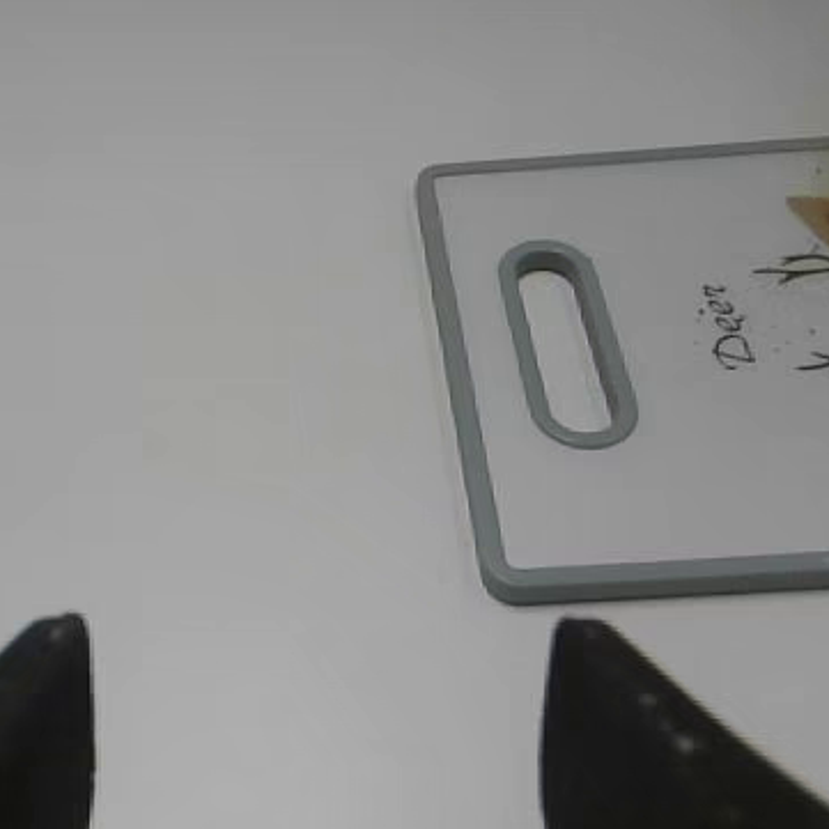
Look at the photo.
**Tell me the along-axis distance from the gripper's tips to the board at (703, 570). A rough figure will do. Use a full sentence.**
The forward offset of the board at (703, 570) from the gripper's fingertips along the gripper's axis is 23 centimeters.

**right shift needed to reach the board at (703, 570)? (yes/no)**
Yes.

